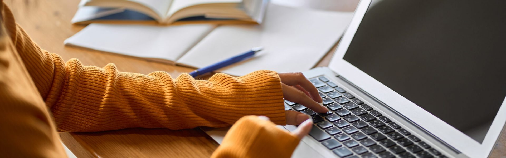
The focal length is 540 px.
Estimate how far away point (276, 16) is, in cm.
99.1
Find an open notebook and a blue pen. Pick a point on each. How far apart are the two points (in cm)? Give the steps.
Open notebook: at (227, 42), depth ≈ 89.7 cm
Blue pen: at (226, 62), depth ≈ 82.8 cm
Difference in the image plane ≈ 3.6 cm
Depth difference = 89.7 − 82.8 = 6.9 cm
Distance = √(difference in the image plane² + depth difference²) = √(3.6² + 6.9²) = 7.8 cm
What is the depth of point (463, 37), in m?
0.664
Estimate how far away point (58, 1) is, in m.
1.050
